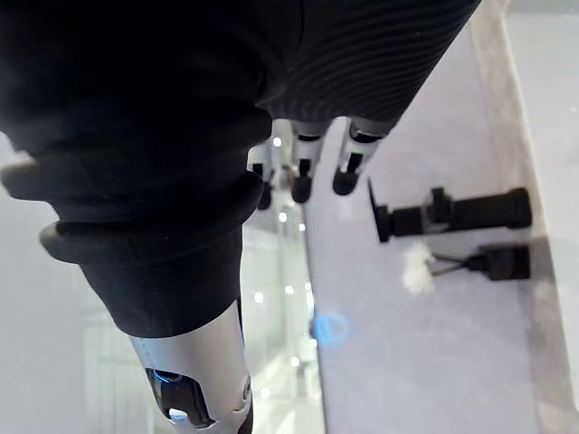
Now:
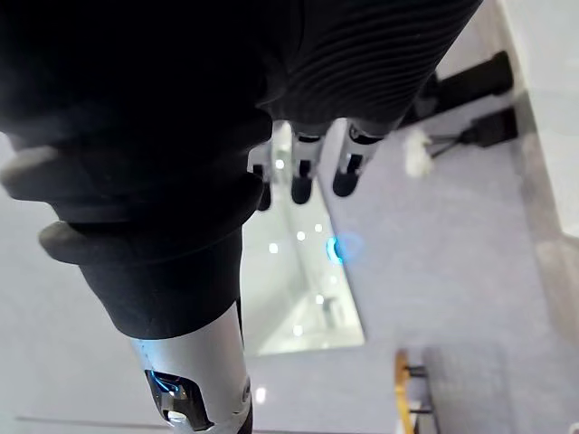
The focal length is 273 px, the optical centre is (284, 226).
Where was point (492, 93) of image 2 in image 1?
[506, 226]
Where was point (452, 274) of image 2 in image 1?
[441, 413]
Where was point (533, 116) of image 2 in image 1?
[552, 265]
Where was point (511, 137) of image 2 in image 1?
[522, 277]
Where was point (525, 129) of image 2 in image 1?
[539, 275]
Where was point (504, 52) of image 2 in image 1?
[524, 189]
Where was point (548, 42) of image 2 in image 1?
[576, 193]
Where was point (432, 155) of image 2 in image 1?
[434, 274]
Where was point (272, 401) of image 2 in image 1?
out of view
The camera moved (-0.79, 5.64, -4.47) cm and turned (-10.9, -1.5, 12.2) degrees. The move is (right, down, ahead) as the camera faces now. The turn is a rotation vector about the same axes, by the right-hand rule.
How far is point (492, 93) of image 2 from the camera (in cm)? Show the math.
Same point in image 1: (506, 226)
Lens distortion: small
Without the rotation = (506, 226) rotated by (10.9, 1.5, -12.2) degrees = (515, 122)
Disparity in y = 122 - 93 = 29 px
Pixels from centre = 122 - 226 = -104 px
Depth = (focal length * move down - pixels from centre * move ahead) / disparity = (273 * 5.64 - (-104) * (-4.47)) / 29 = (1539.72 - 464.88) / 29 = 1074.84 / 29 = 37.1 cm
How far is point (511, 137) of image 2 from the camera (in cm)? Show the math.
Same point in image 1: (522, 277)
Lens distortion: small
Without the rotation = (522, 277) rotated by (10.9, 1.5, -12.2) degrees = (535, 172)
Disparity in y = 172 - 137 = 35 px
Pixels from centre = 172 - 226 = -54 px
Depth = (focal length * move down - pixels from centre * move ahead) / disparity = (273 * 5.64 - (-54) * (-4.47)) / 35 = (1539.72 - 241.38) / 35 = 1298.34 / 35 = 37.1 cm
